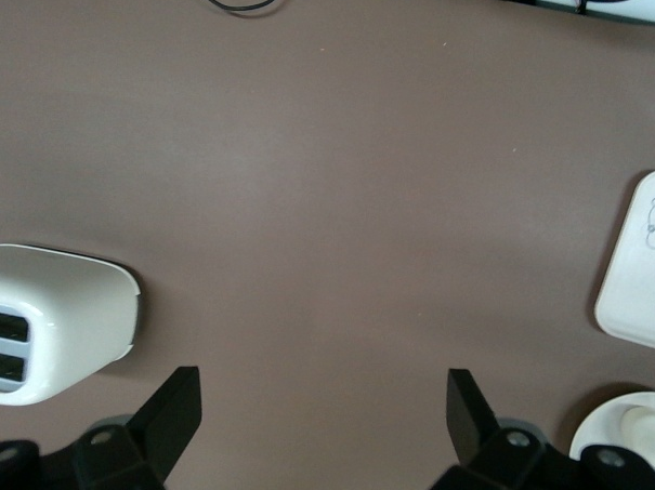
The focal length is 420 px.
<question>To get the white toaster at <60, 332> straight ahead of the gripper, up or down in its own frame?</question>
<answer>Down</answer>
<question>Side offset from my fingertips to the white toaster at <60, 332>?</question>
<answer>Left: 28 centimeters</answer>
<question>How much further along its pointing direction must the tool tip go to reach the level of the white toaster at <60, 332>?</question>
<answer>Approximately 25 centimeters</answer>
